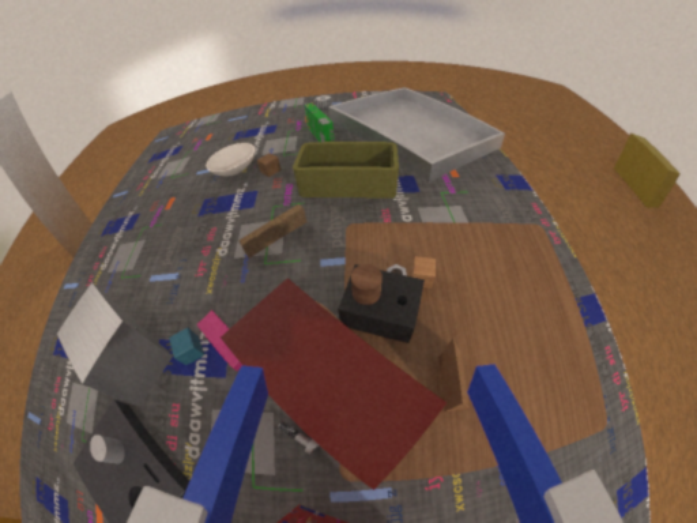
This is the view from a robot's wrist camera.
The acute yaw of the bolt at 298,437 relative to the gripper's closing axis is 30 deg.
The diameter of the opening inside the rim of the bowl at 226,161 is 0.083 m.
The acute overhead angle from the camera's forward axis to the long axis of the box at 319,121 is 19 deg.
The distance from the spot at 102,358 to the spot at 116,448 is 0.088 m.
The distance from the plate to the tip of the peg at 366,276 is 0.025 m.
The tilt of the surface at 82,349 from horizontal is 0 deg.
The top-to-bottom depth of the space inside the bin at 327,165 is 0.040 m.
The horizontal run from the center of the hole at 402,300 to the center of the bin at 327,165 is 0.221 m.
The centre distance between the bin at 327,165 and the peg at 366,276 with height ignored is 0.207 m.
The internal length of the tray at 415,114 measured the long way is 0.262 m.
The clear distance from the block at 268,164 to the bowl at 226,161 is 0.014 m.
